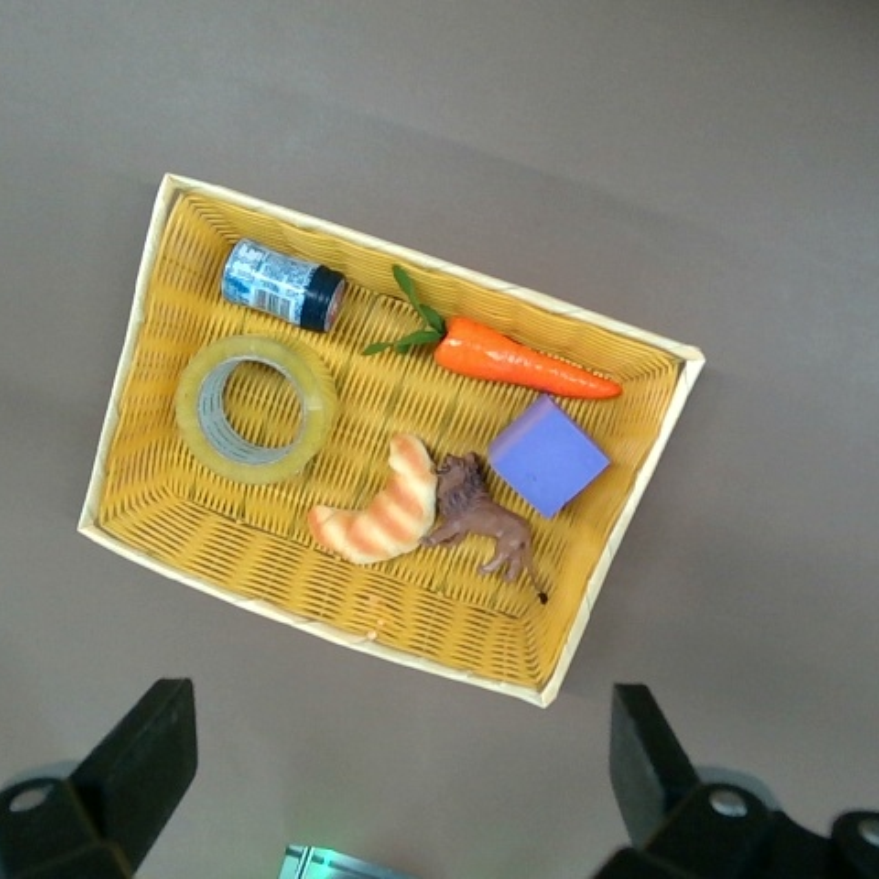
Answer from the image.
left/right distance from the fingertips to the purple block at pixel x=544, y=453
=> 0.078 meters to the right.
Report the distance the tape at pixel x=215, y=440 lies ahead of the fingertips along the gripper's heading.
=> 0.386 meters.
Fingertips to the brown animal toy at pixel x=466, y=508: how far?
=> 0.392 meters.
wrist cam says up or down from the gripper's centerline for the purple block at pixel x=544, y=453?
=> Up.
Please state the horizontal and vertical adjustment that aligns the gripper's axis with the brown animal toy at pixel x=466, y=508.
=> 0.022 meters to the right, then 0.037 meters down.
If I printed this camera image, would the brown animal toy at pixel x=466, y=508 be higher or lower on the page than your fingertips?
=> Higher.
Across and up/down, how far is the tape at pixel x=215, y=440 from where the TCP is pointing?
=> 0.171 meters to the left, then 0.017 meters up.
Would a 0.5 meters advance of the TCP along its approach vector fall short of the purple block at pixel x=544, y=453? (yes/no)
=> No.
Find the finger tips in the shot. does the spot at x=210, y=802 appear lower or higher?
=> Lower.
